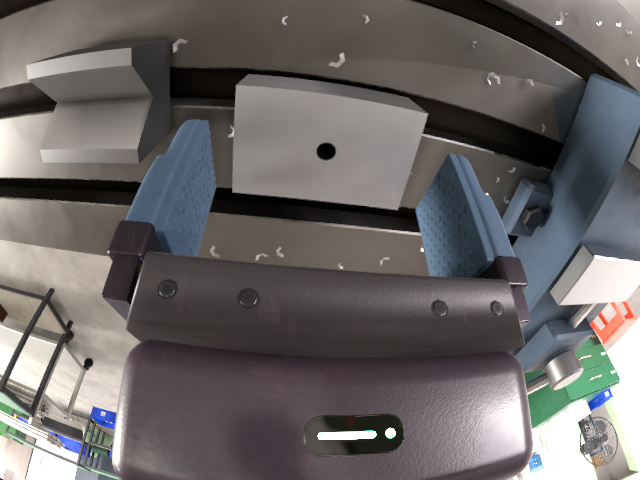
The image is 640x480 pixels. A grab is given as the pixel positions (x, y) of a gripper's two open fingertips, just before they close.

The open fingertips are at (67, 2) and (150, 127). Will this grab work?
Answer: No

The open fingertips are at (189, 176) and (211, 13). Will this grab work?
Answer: No

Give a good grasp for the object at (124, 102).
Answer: [[132, 9], [142, 167]]

